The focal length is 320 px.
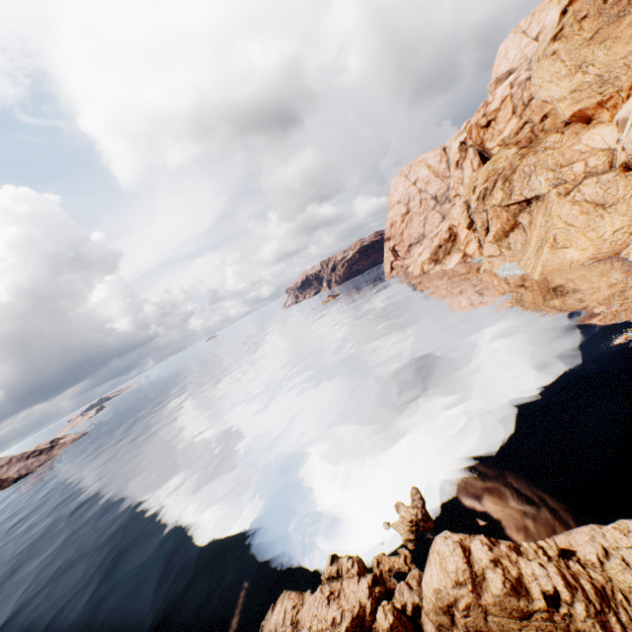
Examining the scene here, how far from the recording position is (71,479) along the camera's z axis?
2410 inches

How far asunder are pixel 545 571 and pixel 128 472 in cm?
5314

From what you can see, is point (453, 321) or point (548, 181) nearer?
point (453, 321)

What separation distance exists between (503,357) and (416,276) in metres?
53.1

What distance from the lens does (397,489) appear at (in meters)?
17.9

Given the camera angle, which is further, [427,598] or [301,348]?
[301,348]

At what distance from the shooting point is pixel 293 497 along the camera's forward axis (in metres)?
21.9

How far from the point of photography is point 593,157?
3675 cm

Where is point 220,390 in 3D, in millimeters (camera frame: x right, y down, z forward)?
(-20487, 16029, 67938)

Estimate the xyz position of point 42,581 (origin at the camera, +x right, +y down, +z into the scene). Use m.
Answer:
(-25.04, 24.32, 28.98)

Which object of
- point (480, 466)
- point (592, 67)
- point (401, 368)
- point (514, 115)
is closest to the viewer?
point (480, 466)

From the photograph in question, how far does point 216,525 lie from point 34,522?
44.8m

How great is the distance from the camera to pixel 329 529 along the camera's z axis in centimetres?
1772

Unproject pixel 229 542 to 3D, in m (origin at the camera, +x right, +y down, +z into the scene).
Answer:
(-5.71, 14.98, 20.89)

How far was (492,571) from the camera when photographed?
9.68 metres

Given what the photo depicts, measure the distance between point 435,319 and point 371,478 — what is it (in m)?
26.2

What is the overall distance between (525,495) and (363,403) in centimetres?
1639

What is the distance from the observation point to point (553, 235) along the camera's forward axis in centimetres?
3662

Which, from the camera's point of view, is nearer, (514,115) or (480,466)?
(480,466)

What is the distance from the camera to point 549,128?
46.7m

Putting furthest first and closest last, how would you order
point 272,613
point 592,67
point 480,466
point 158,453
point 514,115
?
1. point 514,115
2. point 158,453
3. point 592,67
4. point 480,466
5. point 272,613

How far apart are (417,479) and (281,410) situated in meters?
23.1

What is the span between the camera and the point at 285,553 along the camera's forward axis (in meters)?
17.7
